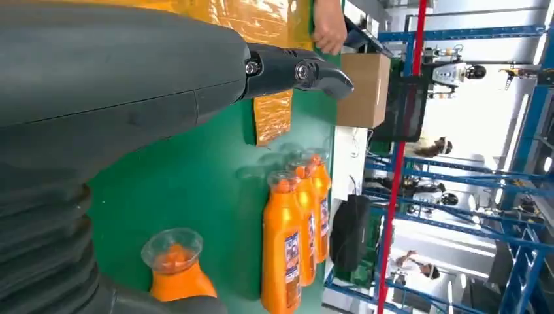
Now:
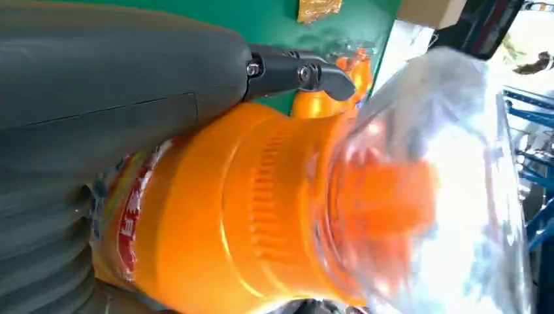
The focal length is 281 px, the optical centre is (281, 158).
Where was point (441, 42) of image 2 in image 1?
[375, 132]
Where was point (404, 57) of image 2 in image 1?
[350, 154]
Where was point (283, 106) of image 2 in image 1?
[255, 221]
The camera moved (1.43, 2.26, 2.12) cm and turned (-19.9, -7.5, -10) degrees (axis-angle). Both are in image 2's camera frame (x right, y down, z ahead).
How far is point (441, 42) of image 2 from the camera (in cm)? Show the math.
Match in image 1: (375, 132)
Lens distortion: small
Corrected for the turn = (375, 132) rotated by (19.9, 7.5, 10) degrees = (442, 45)
Parallax in y = 45 - 42 = 3 px, too small to triangulate
Depth by eye ≈ 169.8 cm
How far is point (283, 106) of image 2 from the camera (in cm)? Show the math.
Match in image 1: (255, 221)
Lens distortion: small
Corrected for the turn = (255, 221) rotated by (19.9, 7.5, 10) degrees = (290, 120)
Parallax in y = 120 - 106 = 14 px
Pixels from centre = 120 - 158 = -38 px
Depth = (focal length · move down - pixels from centre · move ahead) / parallax = (281 · 2.26 - (-38) · 2.12) / 14 = (635.06 - (-80.56)) / 14 = 715.62 / 14 = 51.1 cm
